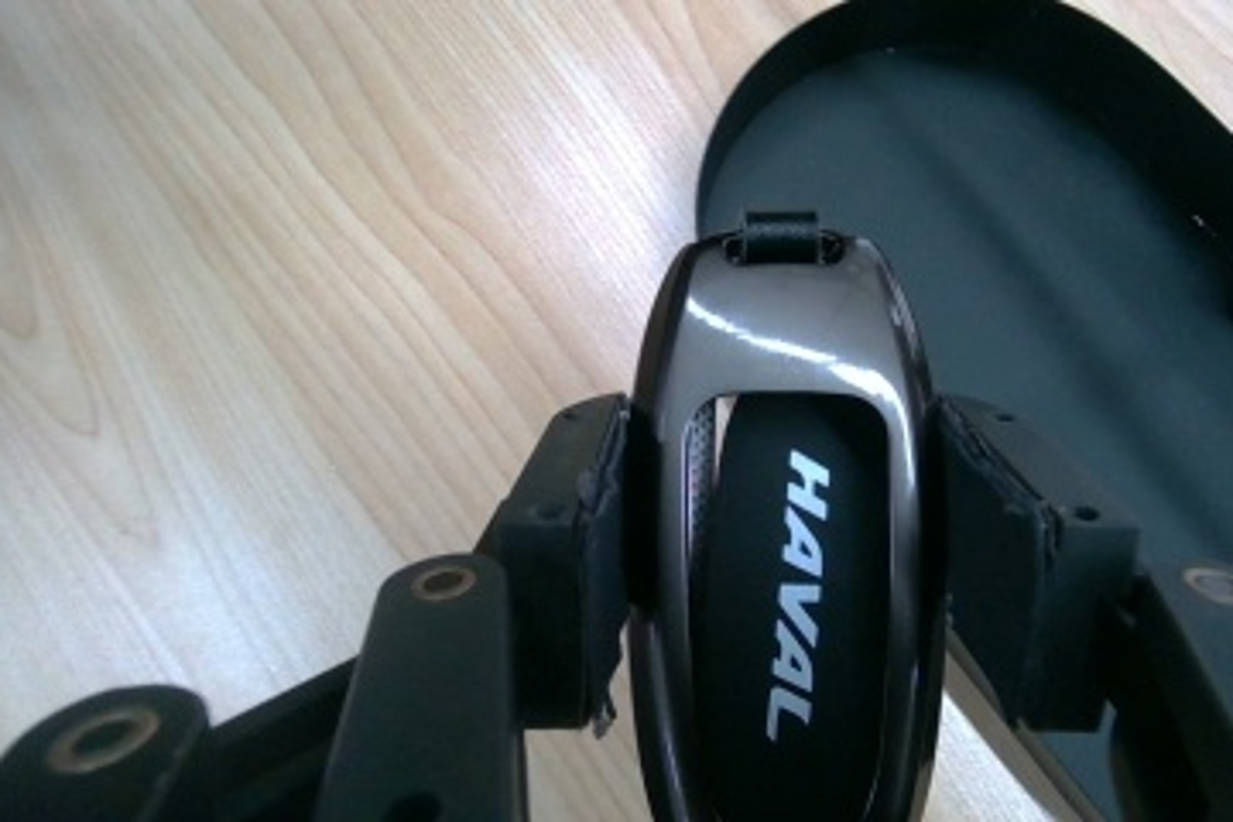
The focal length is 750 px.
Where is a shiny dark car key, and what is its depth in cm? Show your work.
Pixel: (786, 580)
Edge pixels: (635, 517), (919, 517)
Apparent size = 919 - 635 = 284 px
Physical size ~ 3.4 cm
Distance from the camera = focal length * physical size / apparent size = 750 * 3.4 / 284 = 9.0 cm
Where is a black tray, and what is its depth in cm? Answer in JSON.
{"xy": [984, 138], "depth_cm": 24.4}
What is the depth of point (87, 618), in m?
0.213
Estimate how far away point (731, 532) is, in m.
0.090
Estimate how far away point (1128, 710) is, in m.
0.067
